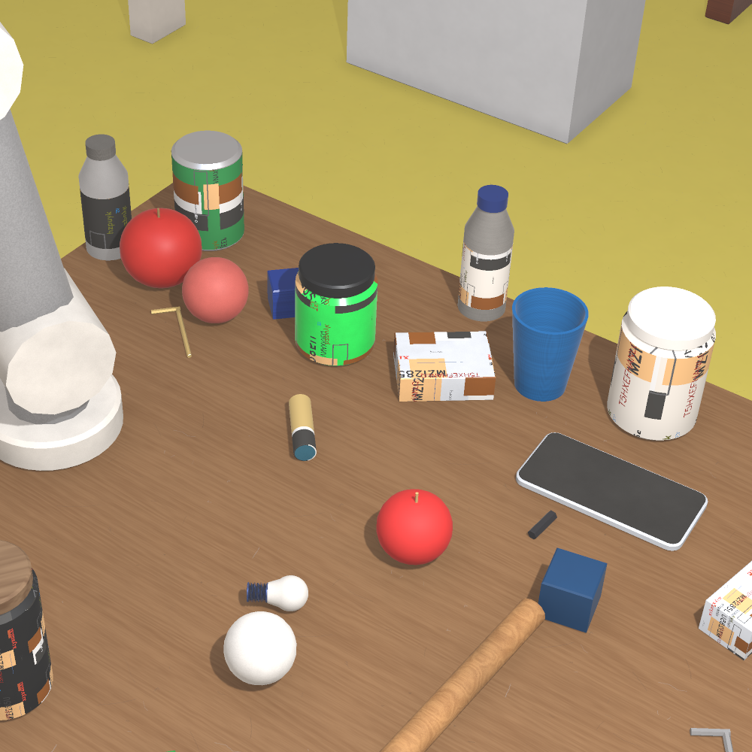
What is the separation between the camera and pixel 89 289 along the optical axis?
5.143ft

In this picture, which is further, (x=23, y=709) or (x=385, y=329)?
(x=385, y=329)

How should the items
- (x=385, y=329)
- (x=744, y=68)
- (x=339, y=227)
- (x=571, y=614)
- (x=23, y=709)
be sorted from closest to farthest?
(x=23, y=709)
(x=571, y=614)
(x=385, y=329)
(x=339, y=227)
(x=744, y=68)

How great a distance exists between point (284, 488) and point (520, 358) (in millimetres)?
260

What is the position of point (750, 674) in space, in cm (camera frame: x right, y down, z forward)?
(30.1, 24.0, 121.4)

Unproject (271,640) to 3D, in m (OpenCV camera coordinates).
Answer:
(-0.080, 0.202, 1.157)

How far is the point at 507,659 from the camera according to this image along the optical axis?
1.200 metres

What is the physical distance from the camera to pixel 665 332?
1.346 metres

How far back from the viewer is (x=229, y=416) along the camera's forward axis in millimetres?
1427

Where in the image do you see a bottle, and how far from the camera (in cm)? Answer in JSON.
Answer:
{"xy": [486, 256], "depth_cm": 149.8}

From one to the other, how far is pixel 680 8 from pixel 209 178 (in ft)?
8.193

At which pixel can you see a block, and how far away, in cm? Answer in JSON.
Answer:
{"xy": [282, 292], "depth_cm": 152.0}

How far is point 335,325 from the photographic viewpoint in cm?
144.7

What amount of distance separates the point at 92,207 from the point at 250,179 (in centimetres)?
156.3

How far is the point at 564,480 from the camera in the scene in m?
1.365

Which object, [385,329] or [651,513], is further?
[385,329]

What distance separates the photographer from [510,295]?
2.844 meters

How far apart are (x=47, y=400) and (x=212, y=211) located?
0.354 m

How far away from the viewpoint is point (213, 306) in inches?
58.72
